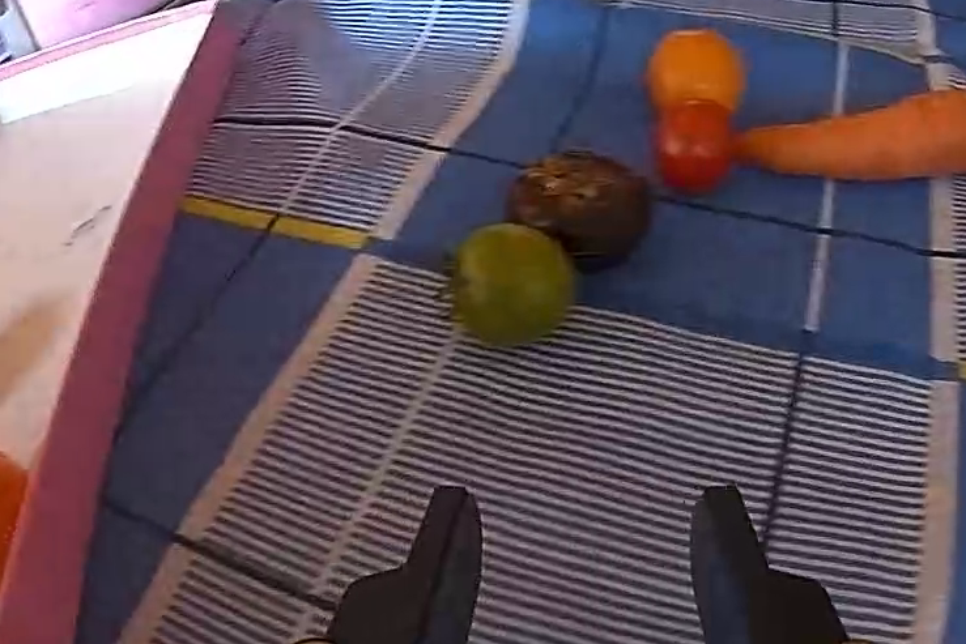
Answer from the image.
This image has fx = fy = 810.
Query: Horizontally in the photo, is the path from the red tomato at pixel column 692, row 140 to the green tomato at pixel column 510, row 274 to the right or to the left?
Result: left
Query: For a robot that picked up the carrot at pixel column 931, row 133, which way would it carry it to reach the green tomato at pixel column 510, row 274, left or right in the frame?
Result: left
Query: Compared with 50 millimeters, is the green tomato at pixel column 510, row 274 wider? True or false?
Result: false
